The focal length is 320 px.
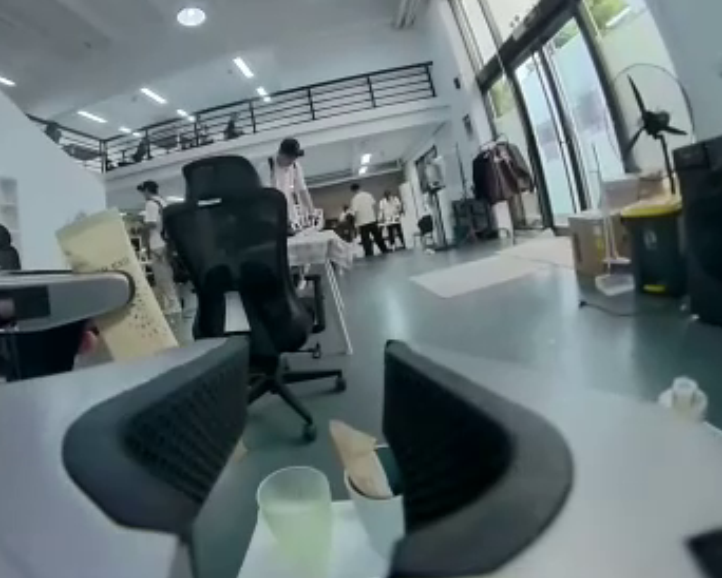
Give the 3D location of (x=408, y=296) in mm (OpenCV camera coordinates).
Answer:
(435, 74, 3018)

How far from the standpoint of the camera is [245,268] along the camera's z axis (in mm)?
1154

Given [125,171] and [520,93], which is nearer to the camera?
[520,93]

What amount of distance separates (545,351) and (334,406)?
103.5 cm

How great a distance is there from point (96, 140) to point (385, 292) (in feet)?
23.101

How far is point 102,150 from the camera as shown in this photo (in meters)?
5.244

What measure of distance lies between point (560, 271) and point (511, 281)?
0.437 meters

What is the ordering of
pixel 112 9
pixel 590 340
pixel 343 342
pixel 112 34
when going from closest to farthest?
pixel 590 340 → pixel 343 342 → pixel 112 9 → pixel 112 34

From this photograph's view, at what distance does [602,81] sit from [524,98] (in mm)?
1415

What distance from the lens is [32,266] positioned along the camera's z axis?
254.1cm

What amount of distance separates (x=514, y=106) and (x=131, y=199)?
724.4cm

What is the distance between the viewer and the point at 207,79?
5340mm

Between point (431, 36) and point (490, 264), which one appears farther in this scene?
point (431, 36)

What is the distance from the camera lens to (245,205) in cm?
104.5

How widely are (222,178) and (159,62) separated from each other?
658.1 centimetres

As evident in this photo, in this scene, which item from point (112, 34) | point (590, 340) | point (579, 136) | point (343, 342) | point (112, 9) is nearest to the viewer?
point (590, 340)

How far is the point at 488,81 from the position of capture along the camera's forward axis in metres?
4.007

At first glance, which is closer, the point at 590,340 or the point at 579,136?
the point at 590,340

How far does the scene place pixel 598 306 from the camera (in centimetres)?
180.8

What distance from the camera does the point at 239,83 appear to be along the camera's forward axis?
5.579 meters

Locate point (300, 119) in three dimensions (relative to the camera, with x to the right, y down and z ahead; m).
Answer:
(-1.120, -3.223, 5.438)

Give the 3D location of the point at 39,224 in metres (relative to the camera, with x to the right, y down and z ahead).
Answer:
(-3.716, -0.476, 2.607)

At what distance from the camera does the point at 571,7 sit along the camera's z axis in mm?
2033
